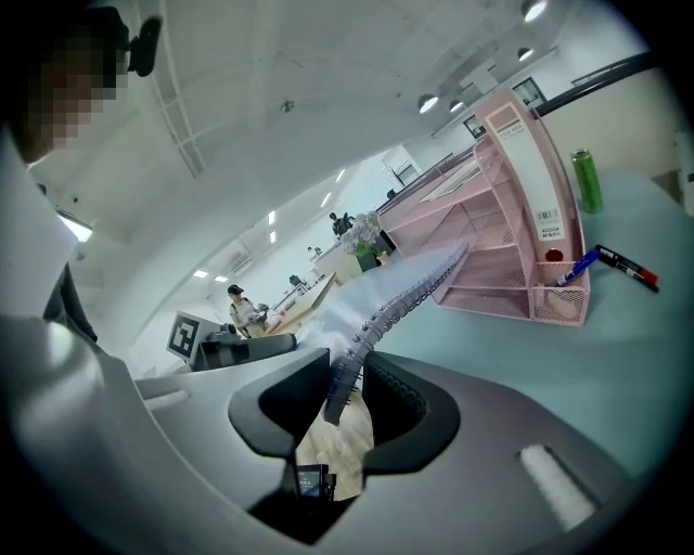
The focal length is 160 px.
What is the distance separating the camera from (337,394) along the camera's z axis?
9.1 centimetres

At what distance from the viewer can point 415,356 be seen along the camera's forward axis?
1.043ft

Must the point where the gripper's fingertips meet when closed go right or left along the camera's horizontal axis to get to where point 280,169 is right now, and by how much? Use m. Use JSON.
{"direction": "left", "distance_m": 1.134}

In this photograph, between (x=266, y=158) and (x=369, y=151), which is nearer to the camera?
(x=266, y=158)

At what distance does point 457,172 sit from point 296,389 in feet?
1.706

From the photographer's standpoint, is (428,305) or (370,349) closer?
(370,349)

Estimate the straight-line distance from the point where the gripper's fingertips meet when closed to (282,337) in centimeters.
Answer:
14.2

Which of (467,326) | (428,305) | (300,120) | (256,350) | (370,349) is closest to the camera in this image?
(370,349)

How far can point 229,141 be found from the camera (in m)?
1.846

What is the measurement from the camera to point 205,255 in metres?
1.914

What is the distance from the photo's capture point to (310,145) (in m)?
2.524

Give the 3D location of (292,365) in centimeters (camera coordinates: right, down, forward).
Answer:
(-3.0, 5.1, 7.7)

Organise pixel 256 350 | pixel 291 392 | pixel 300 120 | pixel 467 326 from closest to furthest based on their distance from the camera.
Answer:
1. pixel 291 392
2. pixel 256 350
3. pixel 467 326
4. pixel 300 120

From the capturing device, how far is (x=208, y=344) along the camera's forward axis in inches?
6.79

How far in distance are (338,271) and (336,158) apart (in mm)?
2340

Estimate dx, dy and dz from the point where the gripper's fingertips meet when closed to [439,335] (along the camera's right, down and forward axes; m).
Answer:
(0.206, 0.089, 0.209)

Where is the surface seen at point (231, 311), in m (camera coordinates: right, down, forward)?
(-1.540, 0.545, 1.850)

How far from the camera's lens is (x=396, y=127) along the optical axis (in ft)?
11.348

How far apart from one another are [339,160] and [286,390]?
11.774 feet

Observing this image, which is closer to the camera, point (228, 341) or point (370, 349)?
point (370, 349)

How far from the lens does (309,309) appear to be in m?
1.403

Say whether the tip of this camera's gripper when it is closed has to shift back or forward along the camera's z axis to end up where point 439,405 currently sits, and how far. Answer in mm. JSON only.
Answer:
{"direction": "back", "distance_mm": 60}

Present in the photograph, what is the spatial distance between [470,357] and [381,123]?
482.0 centimetres

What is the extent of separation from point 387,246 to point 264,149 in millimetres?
2703

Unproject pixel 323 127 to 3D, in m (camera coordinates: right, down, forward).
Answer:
(-0.477, -2.760, 2.534)

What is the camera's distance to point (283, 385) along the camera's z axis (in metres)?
0.064

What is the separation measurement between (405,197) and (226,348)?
94.9 cm
